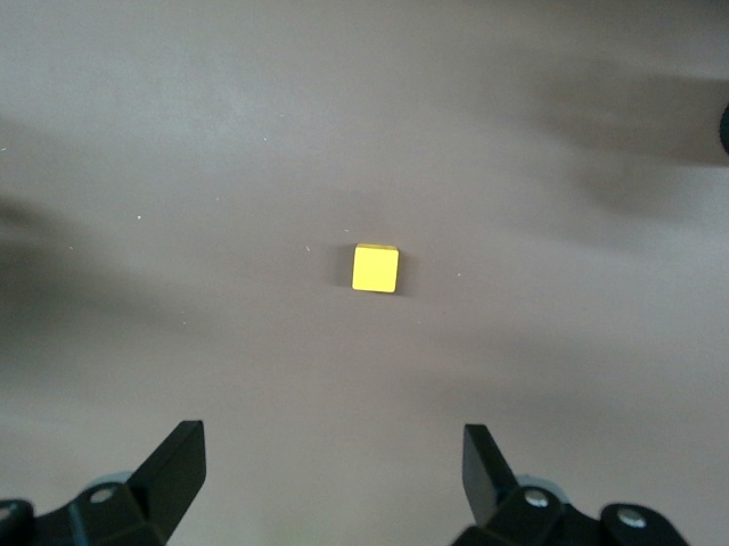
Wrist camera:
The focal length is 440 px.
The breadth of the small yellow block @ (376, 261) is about 5.0cm.
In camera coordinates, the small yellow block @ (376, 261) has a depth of 51.0cm.
